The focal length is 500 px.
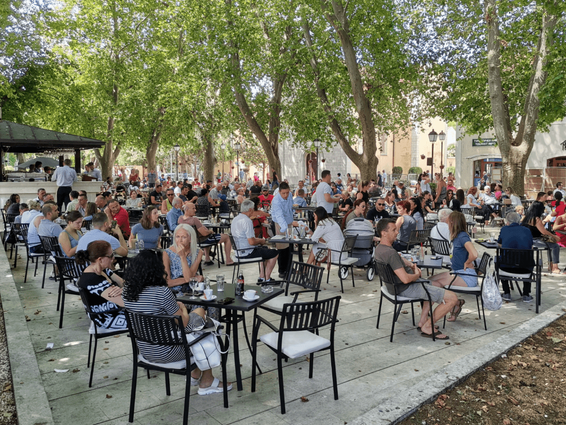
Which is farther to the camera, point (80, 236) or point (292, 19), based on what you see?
point (292, 19)

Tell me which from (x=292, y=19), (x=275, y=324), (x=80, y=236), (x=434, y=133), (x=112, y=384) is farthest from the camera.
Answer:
(x=434, y=133)

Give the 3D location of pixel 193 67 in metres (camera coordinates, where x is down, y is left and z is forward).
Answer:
(-5.91, 3.64, 20.49)

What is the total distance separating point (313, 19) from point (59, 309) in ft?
50.1

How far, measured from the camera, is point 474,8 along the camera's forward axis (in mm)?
15275

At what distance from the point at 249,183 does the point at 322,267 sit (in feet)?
69.0

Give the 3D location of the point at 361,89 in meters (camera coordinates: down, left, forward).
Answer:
(-4.18, -2.67, 16.84)

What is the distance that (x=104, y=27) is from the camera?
28.0 metres

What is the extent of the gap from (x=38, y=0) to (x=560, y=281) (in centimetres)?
2687

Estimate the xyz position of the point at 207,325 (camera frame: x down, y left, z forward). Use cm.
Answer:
(100, 67, 446)

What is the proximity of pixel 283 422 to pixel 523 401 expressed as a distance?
79.6 inches

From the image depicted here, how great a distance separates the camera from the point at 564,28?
13.2m

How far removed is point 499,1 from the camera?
44.4 ft

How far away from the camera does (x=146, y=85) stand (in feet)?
85.5

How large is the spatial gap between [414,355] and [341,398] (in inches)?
51.5

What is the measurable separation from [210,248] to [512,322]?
6021 millimetres

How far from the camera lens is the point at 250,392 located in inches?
173

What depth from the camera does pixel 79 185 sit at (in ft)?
58.5

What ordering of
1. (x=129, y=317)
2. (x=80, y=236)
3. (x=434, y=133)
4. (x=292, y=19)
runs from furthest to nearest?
(x=434, y=133), (x=292, y=19), (x=80, y=236), (x=129, y=317)

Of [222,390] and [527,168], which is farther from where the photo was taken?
[527,168]

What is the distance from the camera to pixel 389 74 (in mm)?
18762

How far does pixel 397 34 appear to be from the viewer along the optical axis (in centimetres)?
1824
